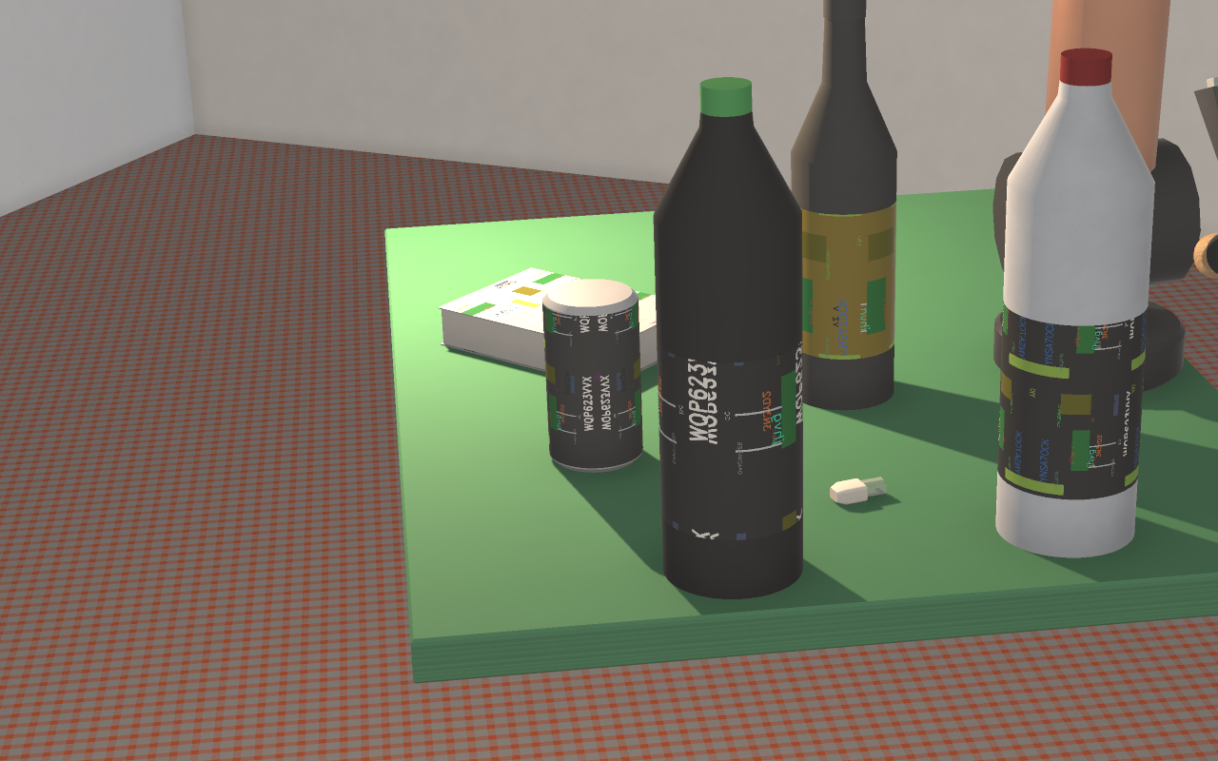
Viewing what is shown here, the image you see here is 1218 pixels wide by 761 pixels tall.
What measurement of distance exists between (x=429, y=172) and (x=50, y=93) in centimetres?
93.8

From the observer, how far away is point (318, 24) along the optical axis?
18.578ft

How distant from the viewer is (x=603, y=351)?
1.505 meters

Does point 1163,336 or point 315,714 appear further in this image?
point 315,714

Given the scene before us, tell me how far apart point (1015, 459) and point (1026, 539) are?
0.053 metres

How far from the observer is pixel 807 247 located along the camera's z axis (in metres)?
1.598

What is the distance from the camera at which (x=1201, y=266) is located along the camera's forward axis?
147.1cm

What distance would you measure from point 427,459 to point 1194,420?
0.548 metres

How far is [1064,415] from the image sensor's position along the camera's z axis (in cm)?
136.0

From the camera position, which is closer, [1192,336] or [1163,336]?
[1163,336]

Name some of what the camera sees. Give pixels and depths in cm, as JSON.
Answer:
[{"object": "bottle", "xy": [730, 360], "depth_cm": 129.9}]

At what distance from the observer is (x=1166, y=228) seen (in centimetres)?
161.4

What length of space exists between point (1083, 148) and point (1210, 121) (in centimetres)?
10.0

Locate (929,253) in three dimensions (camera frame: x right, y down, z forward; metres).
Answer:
(0.282, -0.112, 1.960)

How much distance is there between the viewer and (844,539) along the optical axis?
142.8 centimetres

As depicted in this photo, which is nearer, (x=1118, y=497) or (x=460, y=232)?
(x=1118, y=497)

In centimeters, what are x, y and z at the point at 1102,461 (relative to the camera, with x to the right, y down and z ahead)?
(30.4, 5.0, 137.1)

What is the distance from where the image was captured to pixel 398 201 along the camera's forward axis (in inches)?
209.26
